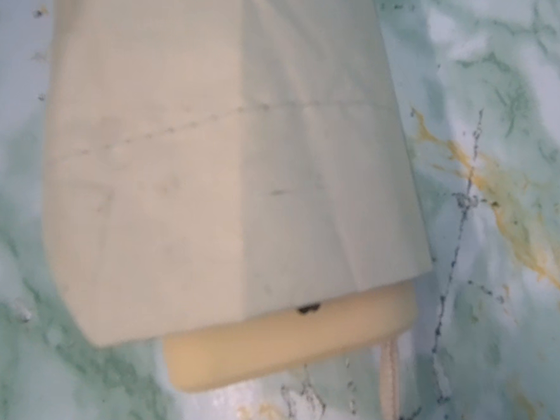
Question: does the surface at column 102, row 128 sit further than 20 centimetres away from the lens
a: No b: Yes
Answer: a: No

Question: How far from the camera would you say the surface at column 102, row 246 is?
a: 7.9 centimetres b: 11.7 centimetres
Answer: a: 7.9 centimetres

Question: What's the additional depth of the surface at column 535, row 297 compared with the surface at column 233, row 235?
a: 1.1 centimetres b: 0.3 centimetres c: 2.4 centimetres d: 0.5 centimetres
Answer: c: 2.4 centimetres

